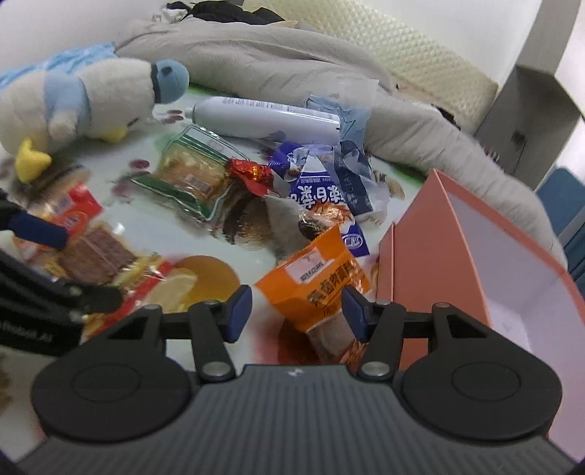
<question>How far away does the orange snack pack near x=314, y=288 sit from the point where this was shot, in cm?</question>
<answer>about 17.9 cm</answer>
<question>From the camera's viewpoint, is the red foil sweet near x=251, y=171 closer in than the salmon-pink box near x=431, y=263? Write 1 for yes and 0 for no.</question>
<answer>0</answer>
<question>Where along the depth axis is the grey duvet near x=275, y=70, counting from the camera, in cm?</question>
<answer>about 49.6 cm</answer>
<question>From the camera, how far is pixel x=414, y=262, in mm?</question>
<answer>about 216 mm</answer>
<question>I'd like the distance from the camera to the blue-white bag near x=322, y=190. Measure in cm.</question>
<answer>about 30.7 cm</answer>
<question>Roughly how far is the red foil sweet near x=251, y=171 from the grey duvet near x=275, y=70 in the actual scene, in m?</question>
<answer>about 0.326 m</answer>
